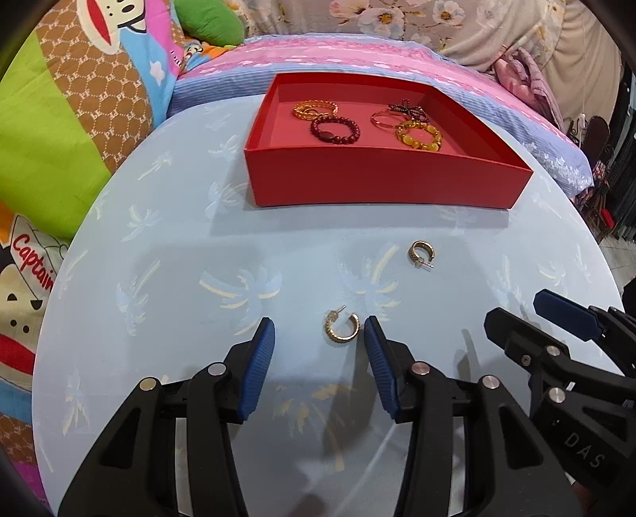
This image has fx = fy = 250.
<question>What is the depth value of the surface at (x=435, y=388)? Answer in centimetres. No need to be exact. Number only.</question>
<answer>6</answer>
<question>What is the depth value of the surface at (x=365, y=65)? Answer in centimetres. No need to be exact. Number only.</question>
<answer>39</answer>
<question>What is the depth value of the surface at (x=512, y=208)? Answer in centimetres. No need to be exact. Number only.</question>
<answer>19</answer>
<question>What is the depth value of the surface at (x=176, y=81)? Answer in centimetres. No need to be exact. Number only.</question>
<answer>35</answer>
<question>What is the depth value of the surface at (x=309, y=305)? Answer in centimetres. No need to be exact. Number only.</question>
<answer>13</answer>
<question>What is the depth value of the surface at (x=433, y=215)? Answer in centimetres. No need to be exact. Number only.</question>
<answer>18</answer>
